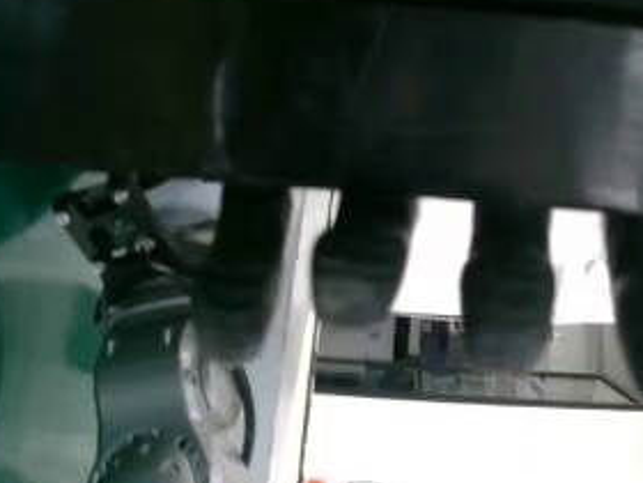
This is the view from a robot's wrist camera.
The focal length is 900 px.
1. How far away does the point at (x=132, y=343) sit from the point where this was shot? [centimeters] Round it. Use a full sentence.
The point at (x=132, y=343) appears at a camera distance of 32 centimeters.
2. How far away does the point at (x=141, y=330) sit from the point where this was shot? [centimeters] Round it. Use a full sentence.
The point at (x=141, y=330) appears at a camera distance of 32 centimeters.
3. How far away does the point at (x=145, y=426) sit from the point where this was shot? [centimeters] Round it. Use a full sentence.
The point at (x=145, y=426) appears at a camera distance of 30 centimeters.
4. How far away does the point at (x=138, y=325) sit from the point where this was shot? [centimeters] Round it. Use a full sentence.
The point at (x=138, y=325) appears at a camera distance of 32 centimeters.
5. How far away does the point at (x=111, y=208) sit from the point where this was shot? [centimeters] Round it. Use a full sentence.
The point at (x=111, y=208) appears at a camera distance of 33 centimeters.
6. Q: distance between the point at (x=145, y=426) and the point at (x=141, y=330)? [centimeters] Round it. Use a full sentence.
Measured point to point, the point at (x=145, y=426) and the point at (x=141, y=330) are 4 centimeters apart.
